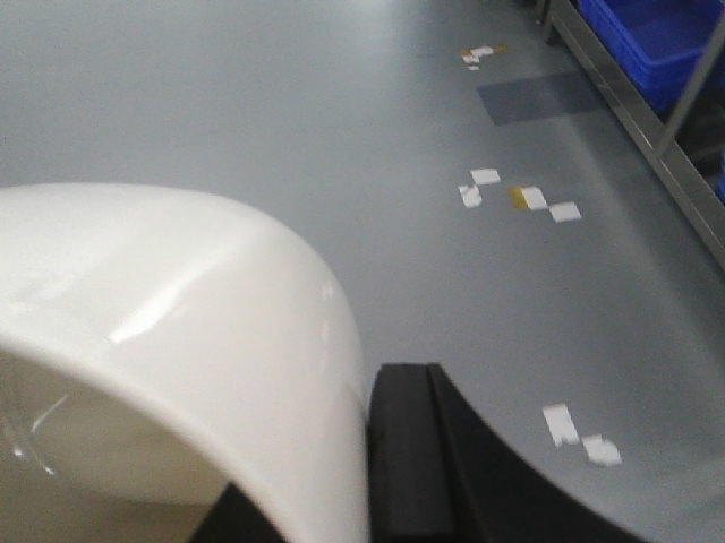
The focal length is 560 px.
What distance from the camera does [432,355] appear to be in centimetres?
117.2

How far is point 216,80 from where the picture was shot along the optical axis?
1.760 metres

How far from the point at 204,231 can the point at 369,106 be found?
159.1 centimetres

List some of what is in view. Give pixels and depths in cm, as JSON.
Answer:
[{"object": "white bin", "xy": [171, 307], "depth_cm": 8.7}]

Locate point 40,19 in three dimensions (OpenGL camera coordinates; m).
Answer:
(-1.154, 0.845, -2.024)

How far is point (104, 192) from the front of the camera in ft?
0.379

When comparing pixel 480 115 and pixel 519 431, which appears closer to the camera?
pixel 519 431

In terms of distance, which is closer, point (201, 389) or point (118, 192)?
point (201, 389)

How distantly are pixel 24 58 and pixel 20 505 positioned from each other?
2.148 m

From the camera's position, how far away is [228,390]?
3.22 inches

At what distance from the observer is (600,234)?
1.317 m

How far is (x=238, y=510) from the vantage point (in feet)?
0.249

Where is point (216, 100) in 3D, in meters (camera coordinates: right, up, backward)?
(-0.442, 0.471, -1.706)

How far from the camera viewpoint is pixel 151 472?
16.3 centimetres

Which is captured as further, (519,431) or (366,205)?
(366,205)

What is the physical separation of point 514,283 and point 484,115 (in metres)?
0.555

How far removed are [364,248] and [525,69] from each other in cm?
78.9

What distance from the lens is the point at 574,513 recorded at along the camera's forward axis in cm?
7.0
